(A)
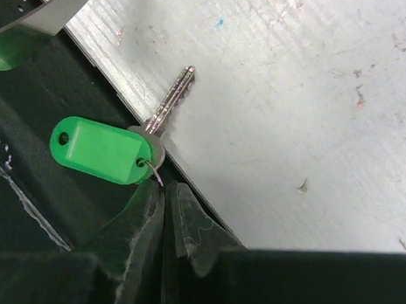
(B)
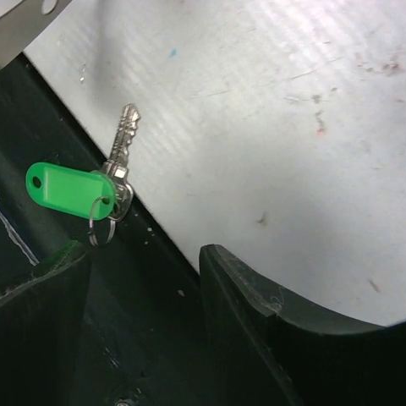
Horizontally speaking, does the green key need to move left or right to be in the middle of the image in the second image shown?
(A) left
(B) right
B
